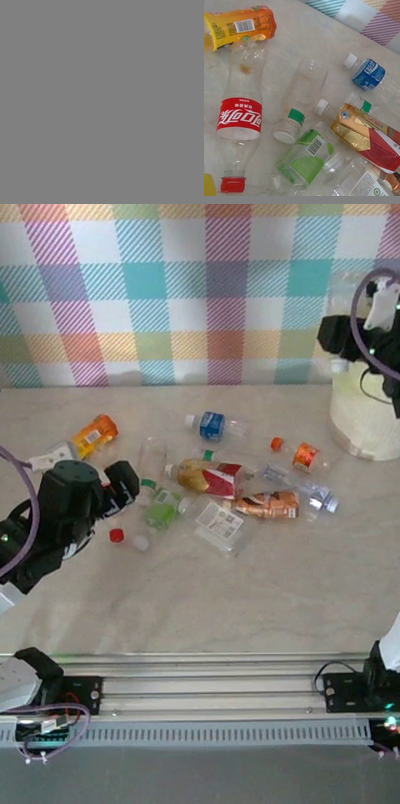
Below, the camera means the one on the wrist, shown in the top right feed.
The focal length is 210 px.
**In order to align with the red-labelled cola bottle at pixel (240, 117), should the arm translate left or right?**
left

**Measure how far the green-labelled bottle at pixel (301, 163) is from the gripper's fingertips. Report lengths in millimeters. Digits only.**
223

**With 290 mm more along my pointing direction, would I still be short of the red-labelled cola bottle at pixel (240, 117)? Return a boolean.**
False

